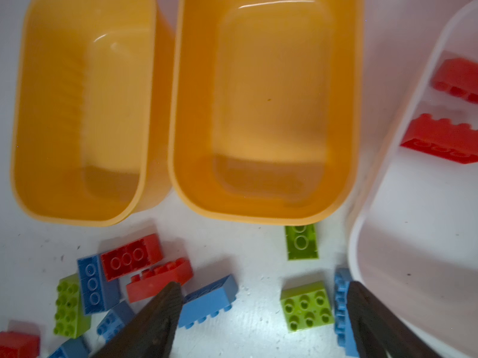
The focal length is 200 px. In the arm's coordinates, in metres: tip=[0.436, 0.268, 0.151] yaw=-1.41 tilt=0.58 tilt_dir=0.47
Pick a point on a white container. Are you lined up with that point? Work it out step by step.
White container: pixel (451, 232)
Spot straight below the gripper: (282, 235)
Error right in the image ≈ 0.167 m
Error up in the image ≈ 0.008 m
Image right, in the arm's axes = (cos(yaw), sin(yaw)) = (cos(-1.41), sin(-1.41)) = (0.160, -0.987)
Image up, in the arm's axes = (-sin(yaw), cos(yaw)) = (0.987, 0.160)
Move = error right × image right + error up × image up = 0.167 × (0.160, -0.987) + 0.008 × (0.987, 0.160) = (0.035, -0.164) m
New position = tip + move = (0.436, 0.268) + (0.035, -0.164) = (0.471, 0.104) m
Length of the move = √(0.035² + (-0.164)²) = 0.168 m
Lined up (within 0.02 m)? 0.168 ≥ 0.02, so no
